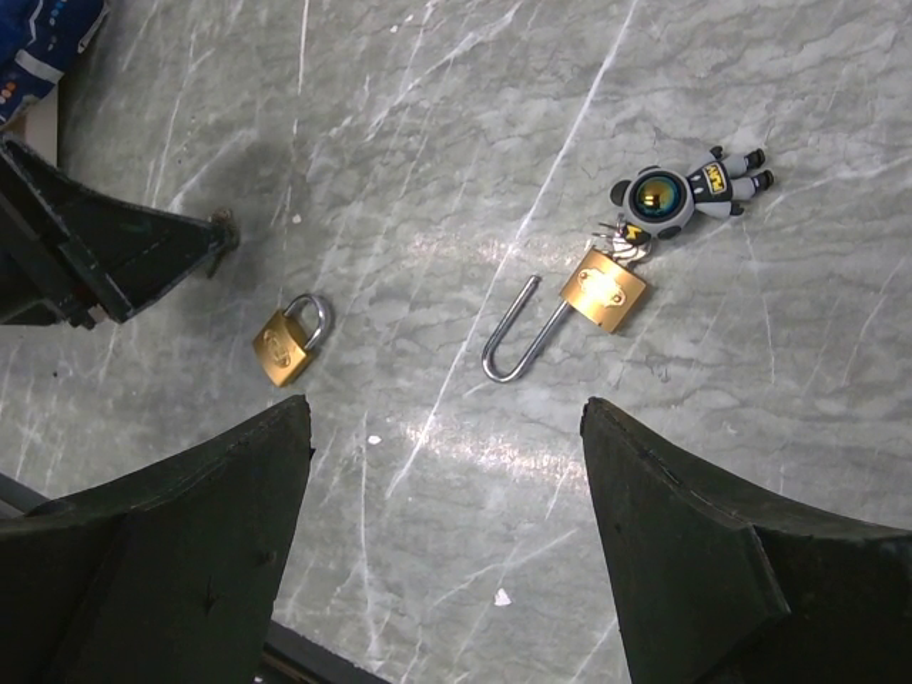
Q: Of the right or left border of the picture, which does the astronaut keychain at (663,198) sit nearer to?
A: right
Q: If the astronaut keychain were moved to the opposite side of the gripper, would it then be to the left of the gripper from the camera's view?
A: yes
